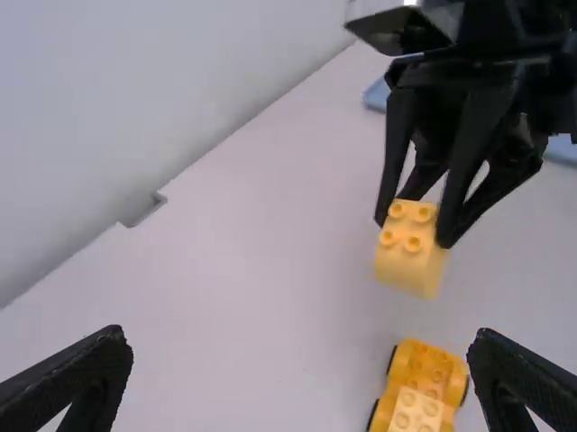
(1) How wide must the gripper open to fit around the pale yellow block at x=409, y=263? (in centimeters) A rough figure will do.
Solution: 4
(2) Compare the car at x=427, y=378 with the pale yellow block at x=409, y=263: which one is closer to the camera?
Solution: pale yellow block
